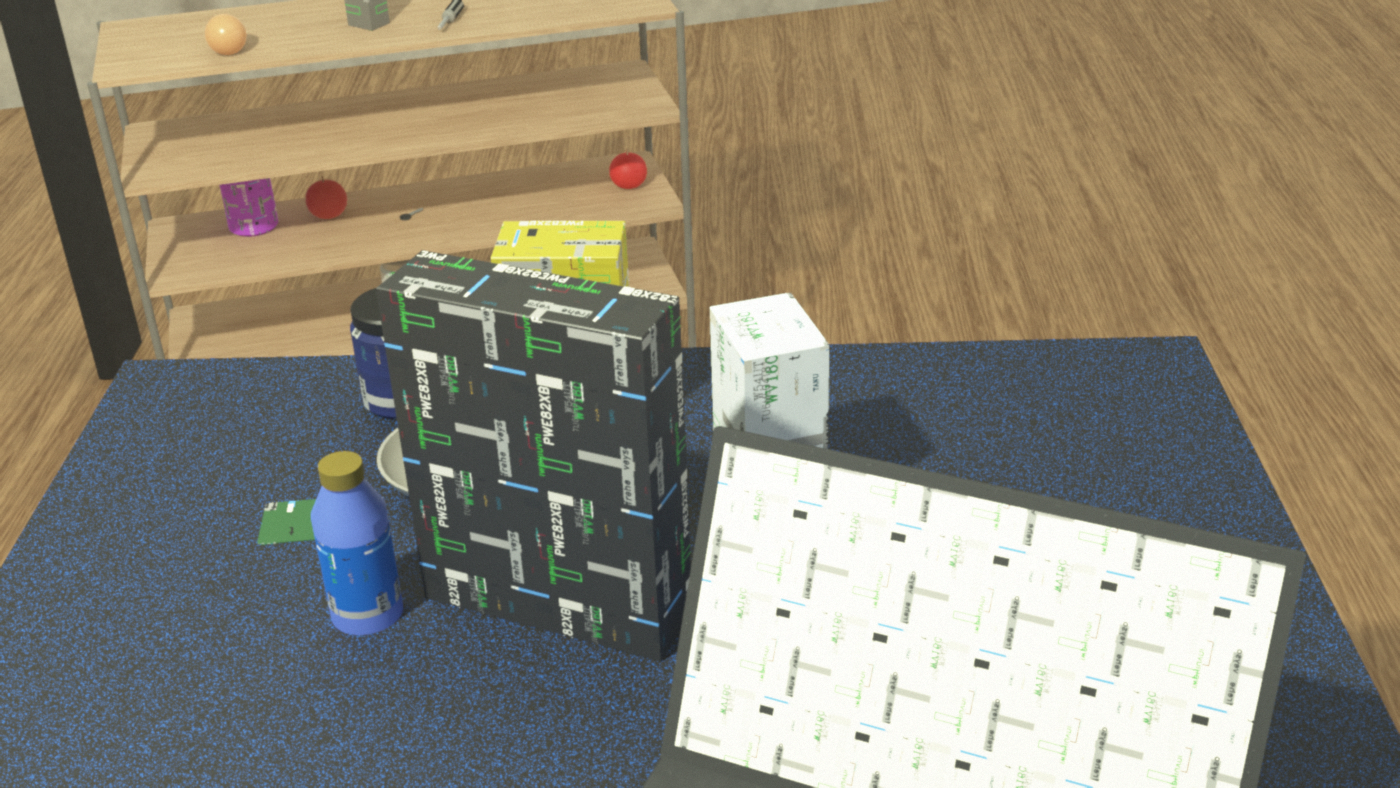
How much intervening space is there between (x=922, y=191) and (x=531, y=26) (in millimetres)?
1616

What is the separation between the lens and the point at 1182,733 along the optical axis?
0.90 meters

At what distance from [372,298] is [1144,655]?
74.2 centimetres

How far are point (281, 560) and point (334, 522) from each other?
0.490 feet

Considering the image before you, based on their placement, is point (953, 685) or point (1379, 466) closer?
point (953, 685)

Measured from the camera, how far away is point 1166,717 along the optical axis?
2.949 feet

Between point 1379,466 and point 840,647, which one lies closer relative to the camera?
point 840,647

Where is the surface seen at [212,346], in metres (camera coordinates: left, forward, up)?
(0.786, 2.558, 0.077)

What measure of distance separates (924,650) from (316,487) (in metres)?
0.57

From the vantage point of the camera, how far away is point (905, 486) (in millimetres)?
948

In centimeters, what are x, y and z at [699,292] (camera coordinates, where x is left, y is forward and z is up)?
(0.1, 336.5, 21.5)

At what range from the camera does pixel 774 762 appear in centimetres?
98.7

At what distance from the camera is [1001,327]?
10.508 feet

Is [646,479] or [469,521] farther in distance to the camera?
[469,521]

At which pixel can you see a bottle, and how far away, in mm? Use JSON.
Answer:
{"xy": [355, 548], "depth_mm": 1101}

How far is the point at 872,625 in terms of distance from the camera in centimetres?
96.0

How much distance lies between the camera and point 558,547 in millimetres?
1090

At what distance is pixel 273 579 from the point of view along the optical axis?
1.20 meters
